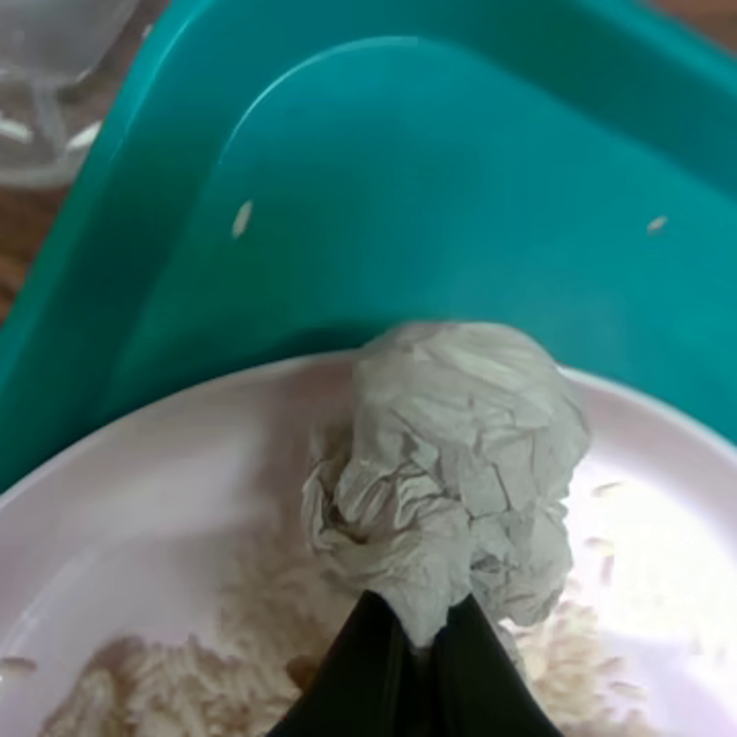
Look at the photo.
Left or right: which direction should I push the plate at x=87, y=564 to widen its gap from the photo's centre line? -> left
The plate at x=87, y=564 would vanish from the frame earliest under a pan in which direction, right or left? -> right
